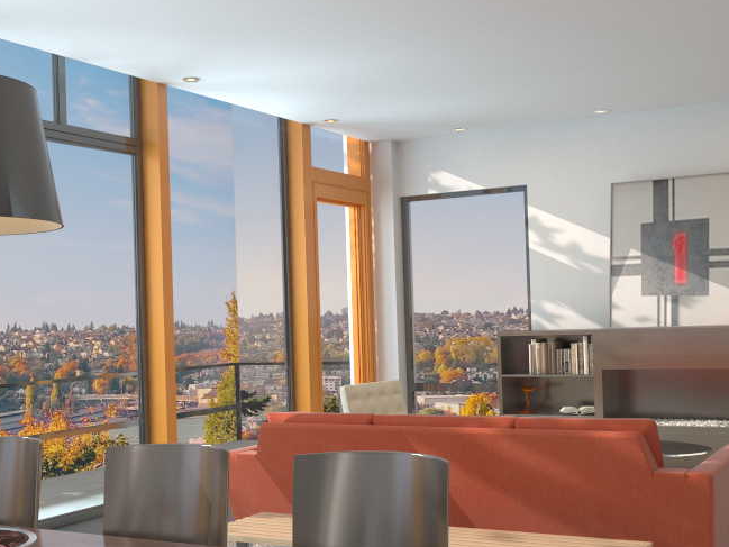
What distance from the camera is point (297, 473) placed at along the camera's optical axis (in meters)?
2.75

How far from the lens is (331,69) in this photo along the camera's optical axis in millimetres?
7281

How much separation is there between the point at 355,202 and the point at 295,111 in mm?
1567

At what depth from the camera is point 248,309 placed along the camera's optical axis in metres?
8.73

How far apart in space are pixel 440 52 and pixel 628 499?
366 centimetres

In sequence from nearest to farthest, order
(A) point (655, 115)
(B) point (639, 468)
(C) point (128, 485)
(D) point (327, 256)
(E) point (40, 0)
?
(C) point (128, 485), (B) point (639, 468), (E) point (40, 0), (A) point (655, 115), (D) point (327, 256)

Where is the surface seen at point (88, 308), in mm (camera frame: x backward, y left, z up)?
(-7088, 1947, -247)

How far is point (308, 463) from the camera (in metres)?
2.76

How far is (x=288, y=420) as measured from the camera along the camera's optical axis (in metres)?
5.24

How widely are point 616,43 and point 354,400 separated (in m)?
3.18

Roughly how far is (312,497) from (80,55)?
15.8 ft

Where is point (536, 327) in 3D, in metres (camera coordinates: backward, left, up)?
(-9.58, -1.66, -0.52)

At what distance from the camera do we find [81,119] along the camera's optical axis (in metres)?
7.14

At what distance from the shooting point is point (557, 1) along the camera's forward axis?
5831 millimetres

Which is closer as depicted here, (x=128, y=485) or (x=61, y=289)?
(x=128, y=485)

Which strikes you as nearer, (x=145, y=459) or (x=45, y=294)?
(x=145, y=459)

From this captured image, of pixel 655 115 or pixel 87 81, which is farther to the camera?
pixel 655 115

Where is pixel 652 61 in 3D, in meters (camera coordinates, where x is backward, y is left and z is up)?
(-7.28, -2.11, 1.56)

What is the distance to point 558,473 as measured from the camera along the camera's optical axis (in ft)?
14.6

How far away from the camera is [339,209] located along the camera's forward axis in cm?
997

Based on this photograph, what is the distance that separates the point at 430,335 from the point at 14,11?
5.60 metres

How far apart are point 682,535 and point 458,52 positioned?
3.84 meters

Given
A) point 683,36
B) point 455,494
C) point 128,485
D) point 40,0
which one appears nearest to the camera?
point 128,485
